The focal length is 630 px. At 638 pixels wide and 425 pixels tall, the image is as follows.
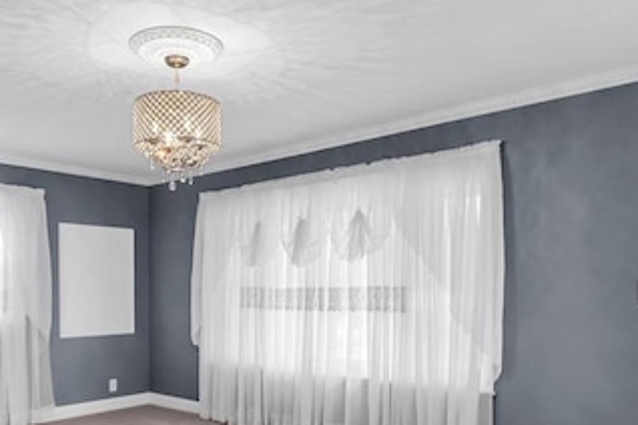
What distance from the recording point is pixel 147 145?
3428 millimetres

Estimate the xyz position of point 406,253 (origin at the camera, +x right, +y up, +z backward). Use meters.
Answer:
(0.65, -0.33, -4.88)

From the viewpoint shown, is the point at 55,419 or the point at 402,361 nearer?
the point at 402,361

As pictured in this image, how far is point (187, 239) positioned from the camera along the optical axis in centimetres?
667

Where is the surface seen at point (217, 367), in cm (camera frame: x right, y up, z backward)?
(-100, -153, -600)

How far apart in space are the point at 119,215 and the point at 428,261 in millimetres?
3580

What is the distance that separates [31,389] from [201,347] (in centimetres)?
167

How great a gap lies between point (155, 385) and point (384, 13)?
512 centimetres

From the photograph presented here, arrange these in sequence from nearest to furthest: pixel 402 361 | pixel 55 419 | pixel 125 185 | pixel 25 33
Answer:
pixel 25 33
pixel 402 361
pixel 55 419
pixel 125 185

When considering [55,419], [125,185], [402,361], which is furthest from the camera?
[125,185]

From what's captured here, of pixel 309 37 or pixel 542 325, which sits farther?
pixel 542 325

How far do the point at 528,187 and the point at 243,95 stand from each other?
1.99 m

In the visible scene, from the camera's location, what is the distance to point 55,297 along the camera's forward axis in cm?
602

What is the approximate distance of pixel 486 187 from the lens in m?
4.54

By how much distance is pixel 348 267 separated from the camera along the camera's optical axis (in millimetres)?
5211

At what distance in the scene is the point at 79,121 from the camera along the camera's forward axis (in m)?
4.67

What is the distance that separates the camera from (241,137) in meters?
5.34

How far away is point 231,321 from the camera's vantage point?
5.94m

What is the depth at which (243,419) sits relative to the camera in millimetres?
5692

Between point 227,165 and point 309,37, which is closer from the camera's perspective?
point 309,37

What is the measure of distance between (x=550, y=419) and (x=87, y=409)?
14.5 ft

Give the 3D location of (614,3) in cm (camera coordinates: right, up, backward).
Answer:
(133, 93, -317)

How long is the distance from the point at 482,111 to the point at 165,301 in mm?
3897
